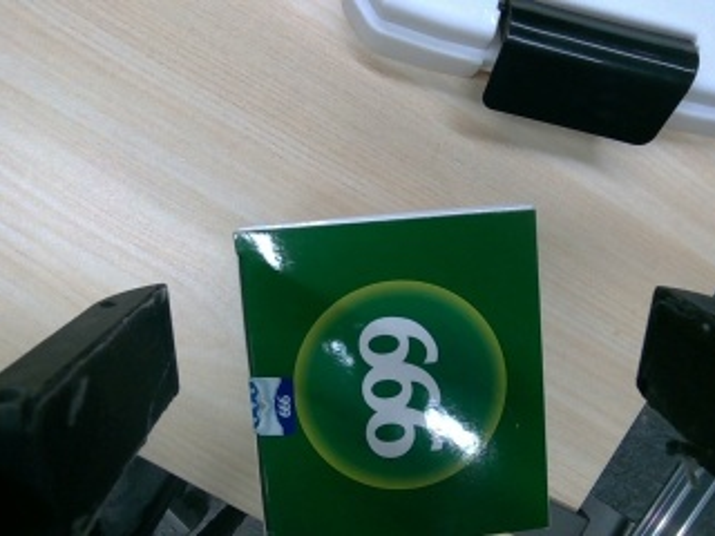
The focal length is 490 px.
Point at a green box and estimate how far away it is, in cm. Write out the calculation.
Pixel: (392, 298)
Opposite edges: (251, 382), (541, 368)
Span in the image = √((541 - 251)² + (382 - 368)²) = 290 px
Real span ≈ 7.4 cm
Distance = focal length × real span / span in the image = 490 × 7.4 / 290 = 12.5 cm
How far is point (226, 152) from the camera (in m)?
0.19
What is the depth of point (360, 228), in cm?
11.9
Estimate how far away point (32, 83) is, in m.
0.19
